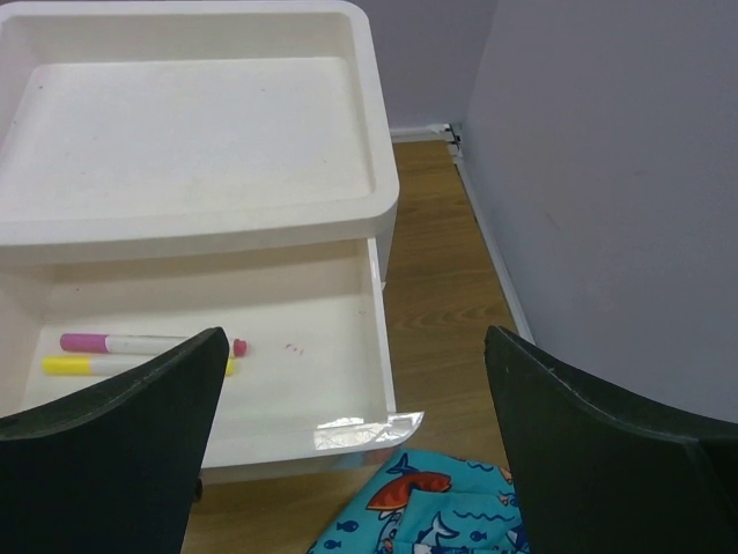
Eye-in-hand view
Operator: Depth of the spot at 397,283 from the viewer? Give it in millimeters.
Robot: 551 millimeters
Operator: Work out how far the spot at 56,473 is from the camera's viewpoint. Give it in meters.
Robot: 0.069 meters
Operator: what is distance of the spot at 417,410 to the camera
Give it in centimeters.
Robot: 46.8 centimeters
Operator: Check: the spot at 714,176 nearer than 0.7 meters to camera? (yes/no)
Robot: yes
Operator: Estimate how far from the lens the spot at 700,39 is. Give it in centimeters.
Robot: 31.6 centimeters
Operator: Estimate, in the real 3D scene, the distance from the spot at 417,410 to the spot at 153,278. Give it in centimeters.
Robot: 28.2 centimeters
